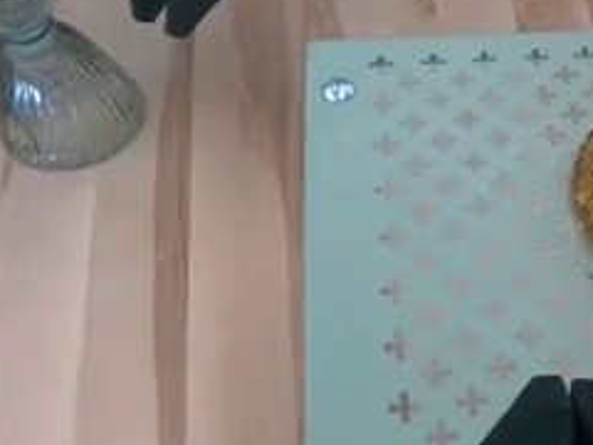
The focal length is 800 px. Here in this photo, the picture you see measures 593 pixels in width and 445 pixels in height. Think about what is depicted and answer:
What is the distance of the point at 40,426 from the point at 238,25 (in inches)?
9.22

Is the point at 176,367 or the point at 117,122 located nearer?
the point at 176,367

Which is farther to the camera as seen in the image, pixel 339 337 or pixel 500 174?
pixel 500 174

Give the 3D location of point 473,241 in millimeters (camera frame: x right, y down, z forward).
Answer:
(46, 5, 208)

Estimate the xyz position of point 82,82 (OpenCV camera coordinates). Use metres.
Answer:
(-0.095, -0.064, 0.415)

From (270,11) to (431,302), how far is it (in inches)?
12.12

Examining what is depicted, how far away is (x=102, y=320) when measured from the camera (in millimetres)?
371

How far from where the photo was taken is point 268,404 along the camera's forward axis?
0.34 metres

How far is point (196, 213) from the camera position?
1.302 ft

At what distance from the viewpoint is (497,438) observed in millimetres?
80

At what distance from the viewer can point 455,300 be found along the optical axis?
198 millimetres

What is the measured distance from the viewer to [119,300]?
1.233ft

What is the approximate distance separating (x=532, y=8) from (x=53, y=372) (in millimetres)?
309

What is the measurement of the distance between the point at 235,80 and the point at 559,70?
0.23 meters

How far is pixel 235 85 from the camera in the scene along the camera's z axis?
1.449ft

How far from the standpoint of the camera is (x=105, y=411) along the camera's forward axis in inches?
13.62

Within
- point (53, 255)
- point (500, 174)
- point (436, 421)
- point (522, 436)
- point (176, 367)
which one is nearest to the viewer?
point (522, 436)

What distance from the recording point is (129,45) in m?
0.47

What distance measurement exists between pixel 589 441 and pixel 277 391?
26.8 centimetres

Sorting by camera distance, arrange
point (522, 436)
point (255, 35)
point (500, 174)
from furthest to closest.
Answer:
point (255, 35), point (500, 174), point (522, 436)

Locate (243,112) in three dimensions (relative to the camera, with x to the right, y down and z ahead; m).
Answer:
(-0.024, -0.055, 0.430)

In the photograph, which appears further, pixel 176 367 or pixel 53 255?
pixel 53 255

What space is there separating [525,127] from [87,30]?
1.031 ft
